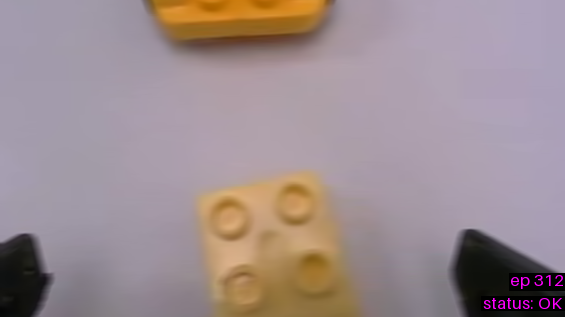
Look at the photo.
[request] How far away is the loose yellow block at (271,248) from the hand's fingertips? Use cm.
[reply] 0.7 cm
